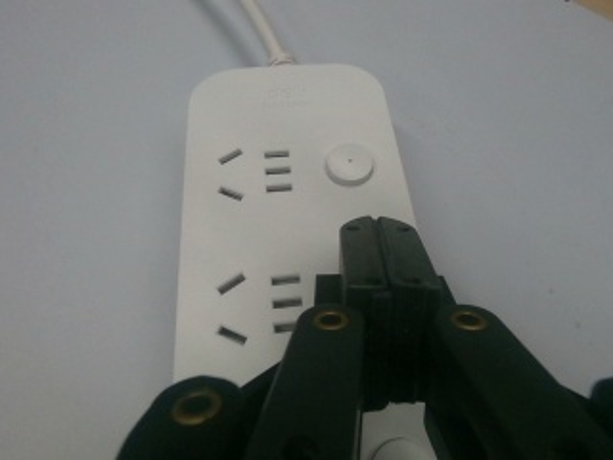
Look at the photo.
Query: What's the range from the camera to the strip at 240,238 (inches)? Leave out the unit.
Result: 4.5
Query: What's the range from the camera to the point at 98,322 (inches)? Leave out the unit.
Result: 5.4
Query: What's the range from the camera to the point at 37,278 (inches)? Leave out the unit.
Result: 5.7
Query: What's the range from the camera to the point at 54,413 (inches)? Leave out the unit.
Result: 4.9
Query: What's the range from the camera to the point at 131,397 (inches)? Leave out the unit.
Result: 5.0
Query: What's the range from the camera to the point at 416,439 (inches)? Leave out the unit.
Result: 3.1
